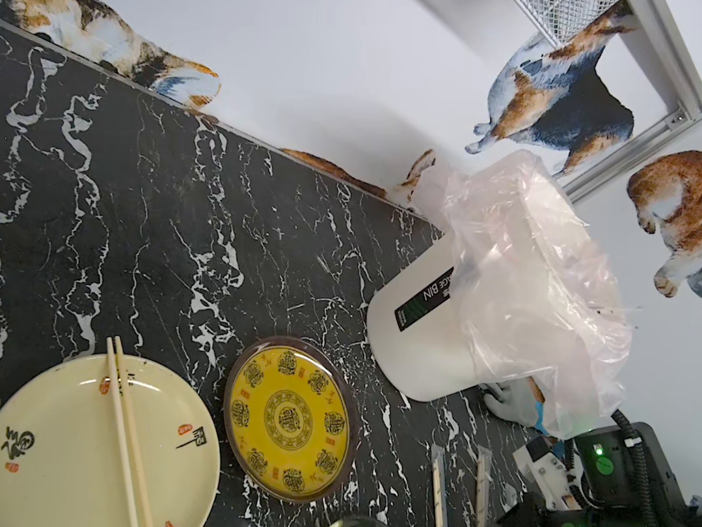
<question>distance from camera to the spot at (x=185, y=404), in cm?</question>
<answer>34.5 centimetres</answer>
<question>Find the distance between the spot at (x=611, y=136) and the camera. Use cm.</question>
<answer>76.9 centimetres</answer>
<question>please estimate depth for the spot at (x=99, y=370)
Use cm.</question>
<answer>31.7 centimetres</answer>
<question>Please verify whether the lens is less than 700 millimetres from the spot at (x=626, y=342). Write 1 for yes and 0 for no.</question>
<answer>1</answer>
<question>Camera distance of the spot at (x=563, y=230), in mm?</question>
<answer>518 millimetres</answer>
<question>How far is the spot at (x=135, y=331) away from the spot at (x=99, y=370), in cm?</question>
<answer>5.1 centimetres</answer>
